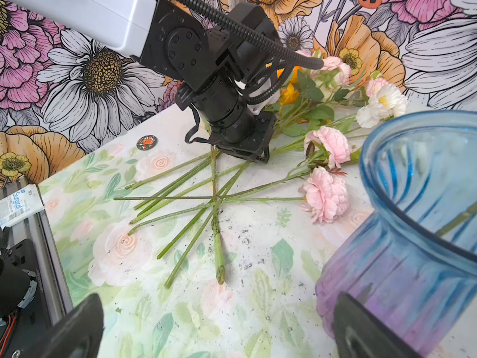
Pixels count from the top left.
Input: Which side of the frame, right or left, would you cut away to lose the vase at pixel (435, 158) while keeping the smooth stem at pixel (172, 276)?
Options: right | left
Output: right
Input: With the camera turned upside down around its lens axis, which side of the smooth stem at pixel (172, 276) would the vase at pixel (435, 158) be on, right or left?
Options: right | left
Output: left
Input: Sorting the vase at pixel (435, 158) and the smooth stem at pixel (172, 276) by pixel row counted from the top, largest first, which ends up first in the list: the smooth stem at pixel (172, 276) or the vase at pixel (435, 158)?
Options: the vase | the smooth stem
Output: the smooth stem
